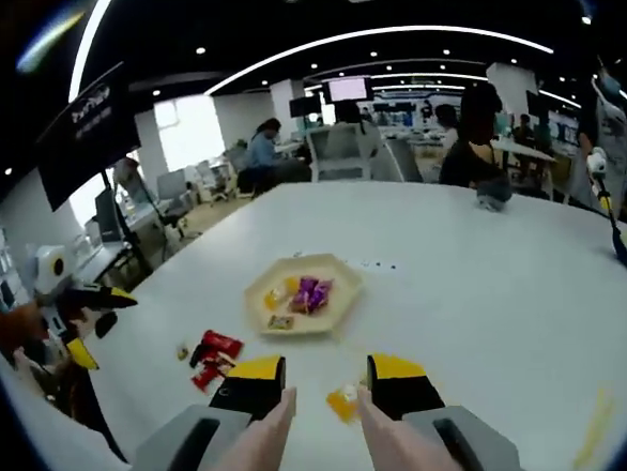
The photo places pixel [409, 283] at a depth of 38.6 cm.
Measured point to point, the yellow-wrapped sweet seen at [345, 401] and pixel [199, 117] are 599.4 cm apart.
The yellow-wrapped sweet seen at [345, 401] sits 21.5 cm from the camera.
Of the beige hexagonal tray seen at [339, 307] and pixel [306, 242], the lower depth value goes to the beige hexagonal tray seen at [339, 307].
